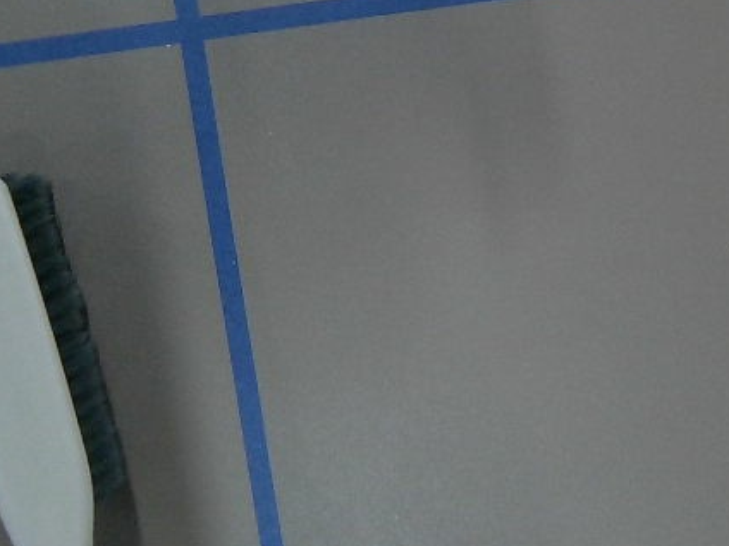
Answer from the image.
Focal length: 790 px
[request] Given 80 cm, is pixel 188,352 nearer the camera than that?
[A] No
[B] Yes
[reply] B
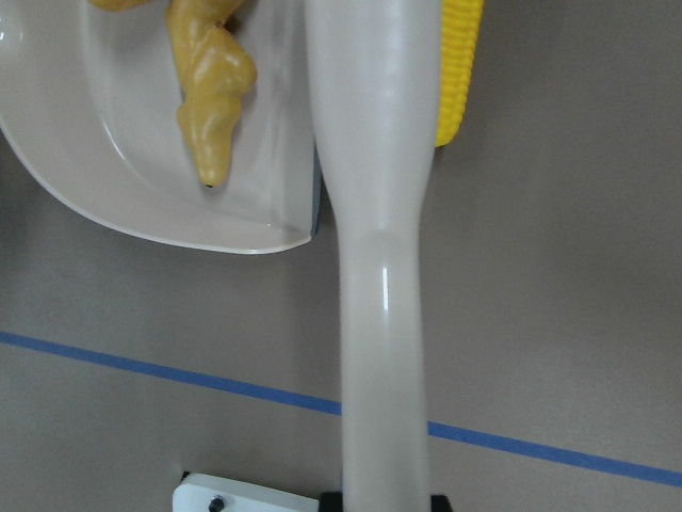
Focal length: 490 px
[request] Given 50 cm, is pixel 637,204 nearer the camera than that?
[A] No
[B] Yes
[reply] B
